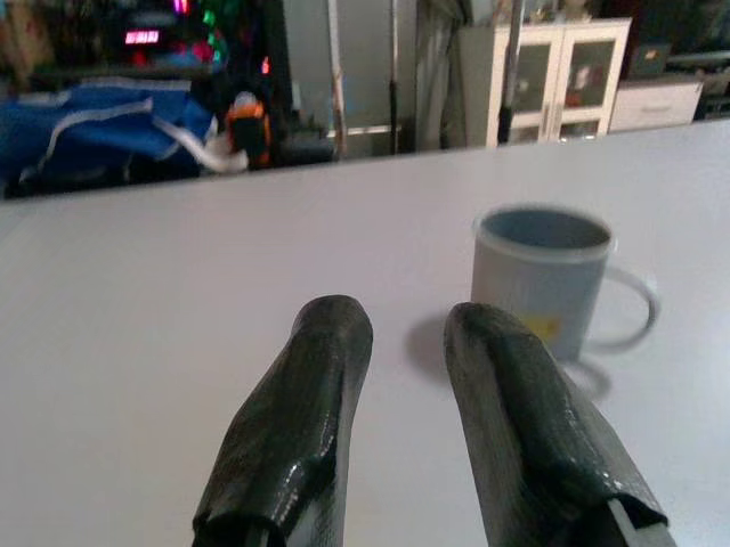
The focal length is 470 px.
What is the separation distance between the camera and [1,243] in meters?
0.491

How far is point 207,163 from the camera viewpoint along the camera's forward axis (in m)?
0.741

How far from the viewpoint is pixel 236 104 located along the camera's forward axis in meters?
0.932

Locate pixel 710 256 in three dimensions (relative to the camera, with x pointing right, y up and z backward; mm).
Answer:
(300, 15, -404)

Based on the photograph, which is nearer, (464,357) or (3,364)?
(464,357)

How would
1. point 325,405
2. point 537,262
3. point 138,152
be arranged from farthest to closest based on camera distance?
point 138,152 > point 537,262 > point 325,405

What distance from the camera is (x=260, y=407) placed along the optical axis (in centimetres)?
6.6

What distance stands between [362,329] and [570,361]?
0.785 ft

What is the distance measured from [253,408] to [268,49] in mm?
1161

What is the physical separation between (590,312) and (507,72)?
0.742m

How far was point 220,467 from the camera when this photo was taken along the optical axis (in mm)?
61

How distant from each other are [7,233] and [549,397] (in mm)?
628

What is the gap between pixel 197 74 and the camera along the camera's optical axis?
96.4 cm

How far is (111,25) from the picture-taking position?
104.1 cm

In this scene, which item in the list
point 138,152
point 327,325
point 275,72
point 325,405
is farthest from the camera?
point 275,72

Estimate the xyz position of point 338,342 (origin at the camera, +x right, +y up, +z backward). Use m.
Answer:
(-0.005, -0.012, -0.080)

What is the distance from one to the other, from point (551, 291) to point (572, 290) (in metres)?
0.011

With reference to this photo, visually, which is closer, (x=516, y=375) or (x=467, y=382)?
(x=516, y=375)

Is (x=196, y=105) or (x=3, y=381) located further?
(x=196, y=105)

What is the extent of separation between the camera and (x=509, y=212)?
0.310 m

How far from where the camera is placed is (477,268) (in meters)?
0.289

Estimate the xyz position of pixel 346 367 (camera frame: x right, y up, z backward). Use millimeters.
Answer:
(-4, -15, -75)

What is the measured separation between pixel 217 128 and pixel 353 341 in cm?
91.0
